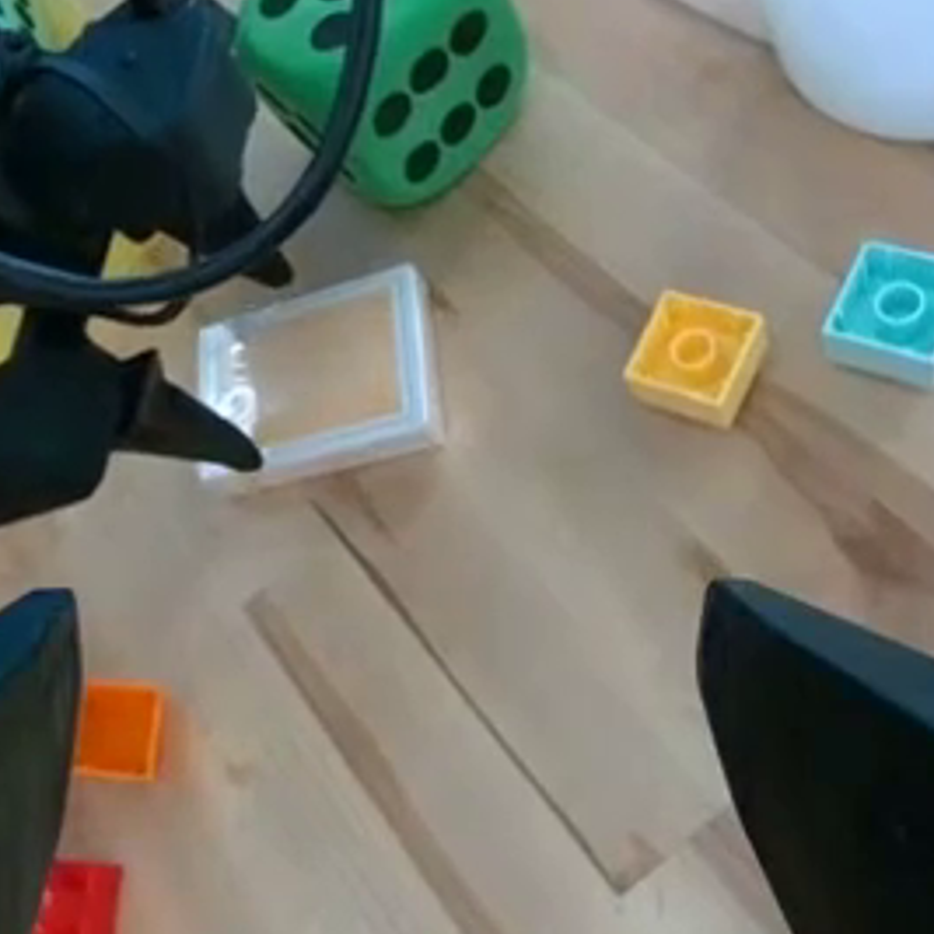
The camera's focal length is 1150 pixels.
With x increasing rightward, is the step dx from the image centre to the yellow block at pixel <704, 341> positive?
Yes

Were the photo reflected across its horizontal midline, where would the teal block at pixel <897, 320> end up, left or right?
Right

With the photo rotated by two full turns, is the yellow block at pixel <704, 341> to the right or left of the green die at pixel <456, 43>?
Right

Putting the green die at pixel <456, 43> and the teal block at pixel <897, 320> in a lunchbox without changing their sideways order in the image, on which side does the green die at pixel <456, 43> end up: right or left?
Left

